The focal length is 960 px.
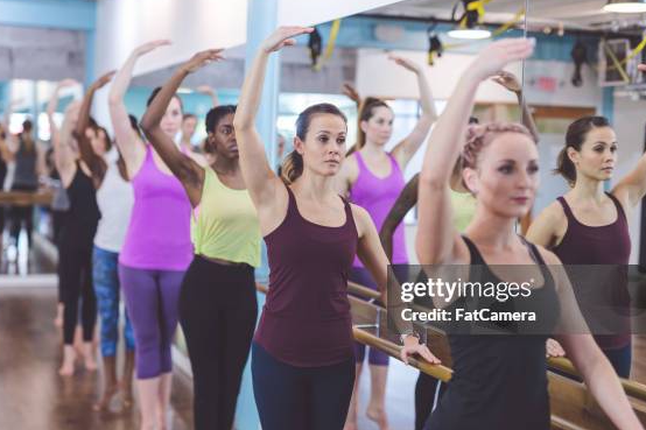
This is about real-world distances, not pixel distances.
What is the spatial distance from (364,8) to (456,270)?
2.27 m

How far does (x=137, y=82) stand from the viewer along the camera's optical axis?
7.79m

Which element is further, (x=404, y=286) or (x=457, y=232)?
(x=404, y=286)

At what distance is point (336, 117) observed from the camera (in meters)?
3.06

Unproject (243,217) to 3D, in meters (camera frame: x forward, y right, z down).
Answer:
(3.96, -0.33, 0.01)

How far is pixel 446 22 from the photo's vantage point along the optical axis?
4.58 meters

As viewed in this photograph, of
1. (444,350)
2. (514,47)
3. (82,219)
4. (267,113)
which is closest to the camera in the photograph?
(514,47)

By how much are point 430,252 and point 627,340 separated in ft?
2.74

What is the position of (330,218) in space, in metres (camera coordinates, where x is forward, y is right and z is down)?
(3.01, 0.02, 0.01)

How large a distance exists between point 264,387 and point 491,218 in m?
1.13

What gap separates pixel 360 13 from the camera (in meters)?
4.27

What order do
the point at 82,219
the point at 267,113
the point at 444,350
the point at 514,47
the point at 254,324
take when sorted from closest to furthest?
the point at 514,47, the point at 444,350, the point at 254,324, the point at 267,113, the point at 82,219

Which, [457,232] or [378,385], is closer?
[457,232]

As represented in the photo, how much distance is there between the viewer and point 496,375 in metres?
2.09

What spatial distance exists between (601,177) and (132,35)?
6.28 m

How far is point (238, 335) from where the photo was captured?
392 cm

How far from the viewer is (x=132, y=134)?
182 inches

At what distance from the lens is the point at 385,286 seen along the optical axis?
3.06m

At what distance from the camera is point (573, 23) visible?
289cm

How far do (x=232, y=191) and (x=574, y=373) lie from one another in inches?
72.7

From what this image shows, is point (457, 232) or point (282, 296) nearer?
point (457, 232)

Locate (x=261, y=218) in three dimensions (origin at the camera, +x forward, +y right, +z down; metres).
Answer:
(3.01, -0.19, 0.01)

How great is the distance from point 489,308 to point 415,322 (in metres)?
0.67
